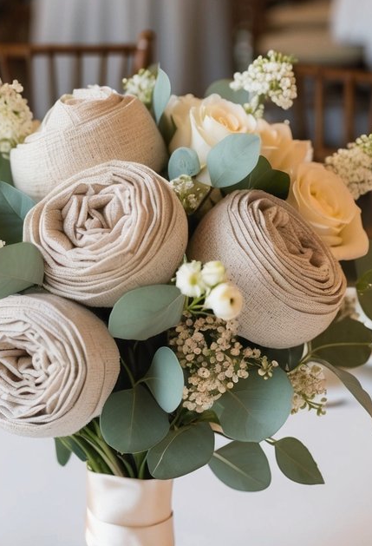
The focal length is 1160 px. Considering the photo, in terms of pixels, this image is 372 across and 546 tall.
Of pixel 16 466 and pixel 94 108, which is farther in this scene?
pixel 16 466

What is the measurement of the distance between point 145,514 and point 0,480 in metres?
0.35

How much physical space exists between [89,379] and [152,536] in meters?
0.20

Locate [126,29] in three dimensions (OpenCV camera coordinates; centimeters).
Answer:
(-27, -110, 530)

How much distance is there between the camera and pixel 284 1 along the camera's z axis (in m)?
6.90

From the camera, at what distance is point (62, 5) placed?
5.37 metres

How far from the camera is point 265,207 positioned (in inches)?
29.7

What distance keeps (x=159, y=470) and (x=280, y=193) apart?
0.70ft

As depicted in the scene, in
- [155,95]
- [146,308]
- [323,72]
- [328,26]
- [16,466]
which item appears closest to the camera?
[146,308]

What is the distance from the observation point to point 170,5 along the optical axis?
211 inches

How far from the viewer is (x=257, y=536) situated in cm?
107

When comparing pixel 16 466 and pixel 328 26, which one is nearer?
pixel 16 466

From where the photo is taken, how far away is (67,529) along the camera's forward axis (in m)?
1.06

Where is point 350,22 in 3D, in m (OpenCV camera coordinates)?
(0.71, -1.08, 5.10)

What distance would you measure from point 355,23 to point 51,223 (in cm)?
454

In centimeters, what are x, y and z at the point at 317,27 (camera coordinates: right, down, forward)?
(66, -123, 590)

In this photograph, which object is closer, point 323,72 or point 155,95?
point 155,95

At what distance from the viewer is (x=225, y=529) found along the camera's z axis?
1.08 metres

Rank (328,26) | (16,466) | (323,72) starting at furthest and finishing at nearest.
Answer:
(328,26)
(323,72)
(16,466)

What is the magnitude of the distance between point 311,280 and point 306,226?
2.3 inches

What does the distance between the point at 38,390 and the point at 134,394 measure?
0.26 feet

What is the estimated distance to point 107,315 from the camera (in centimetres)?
76

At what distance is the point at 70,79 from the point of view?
5317mm
